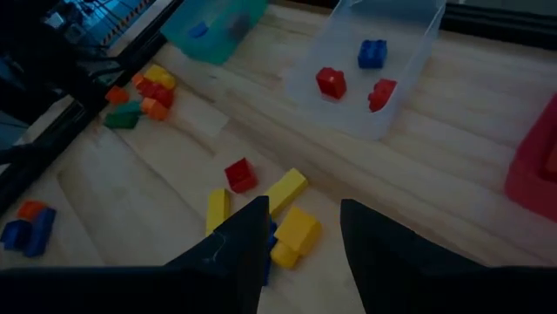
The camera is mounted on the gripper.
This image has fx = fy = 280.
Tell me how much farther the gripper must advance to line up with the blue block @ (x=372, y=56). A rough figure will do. 30 cm from the fingertips.
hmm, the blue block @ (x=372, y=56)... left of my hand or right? Right.
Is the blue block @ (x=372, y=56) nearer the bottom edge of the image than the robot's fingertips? No.
